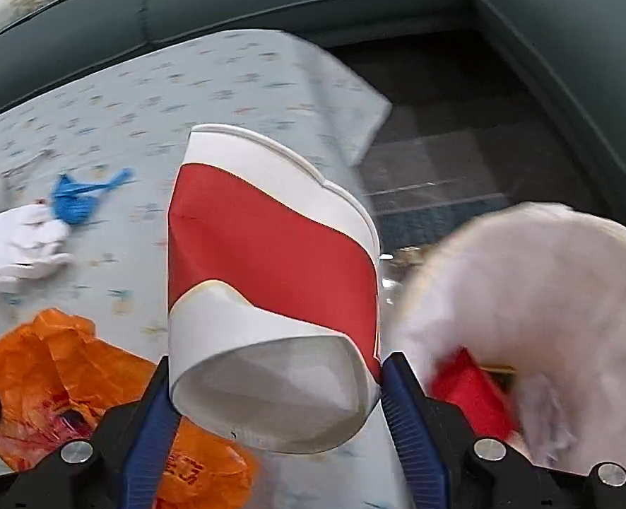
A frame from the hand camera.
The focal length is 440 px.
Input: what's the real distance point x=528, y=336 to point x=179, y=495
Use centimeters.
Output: Around 37.1cm
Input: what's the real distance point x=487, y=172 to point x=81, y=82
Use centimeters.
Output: Around 75.8cm
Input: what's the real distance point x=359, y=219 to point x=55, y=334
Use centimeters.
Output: Around 14.2cm
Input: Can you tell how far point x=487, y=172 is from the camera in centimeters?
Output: Around 84.9cm
